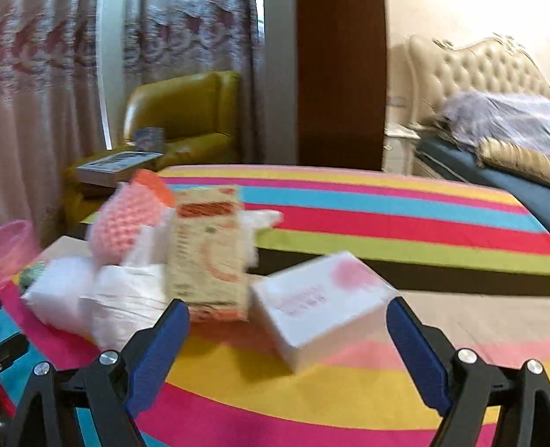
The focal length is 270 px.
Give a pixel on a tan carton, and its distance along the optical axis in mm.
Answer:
(206,257), 179 mm

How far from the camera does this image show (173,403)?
14.3cm

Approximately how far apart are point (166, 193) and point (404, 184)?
38.9cm

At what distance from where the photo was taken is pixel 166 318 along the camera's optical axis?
0.313 ft

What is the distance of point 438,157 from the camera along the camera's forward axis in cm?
139.7

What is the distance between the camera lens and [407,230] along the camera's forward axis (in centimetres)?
31.0

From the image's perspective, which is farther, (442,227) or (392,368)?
(442,227)

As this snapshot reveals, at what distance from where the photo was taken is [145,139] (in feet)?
4.473

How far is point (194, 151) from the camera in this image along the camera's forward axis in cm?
107.8

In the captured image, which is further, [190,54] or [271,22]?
[190,54]

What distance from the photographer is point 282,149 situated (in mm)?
1648

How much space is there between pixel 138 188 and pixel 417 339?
25.0cm

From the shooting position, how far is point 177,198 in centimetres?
19.6

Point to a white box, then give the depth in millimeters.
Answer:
(320, 305), 174 millimeters

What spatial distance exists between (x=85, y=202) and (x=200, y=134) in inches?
30.70

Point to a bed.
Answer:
[508,139]

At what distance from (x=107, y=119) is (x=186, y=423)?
6.412 ft

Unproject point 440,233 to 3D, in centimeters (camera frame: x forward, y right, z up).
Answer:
(29.8, 21.1, -1.2)

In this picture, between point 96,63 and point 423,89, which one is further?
point 423,89

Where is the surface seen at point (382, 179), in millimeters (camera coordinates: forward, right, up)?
(460, 195, 81)
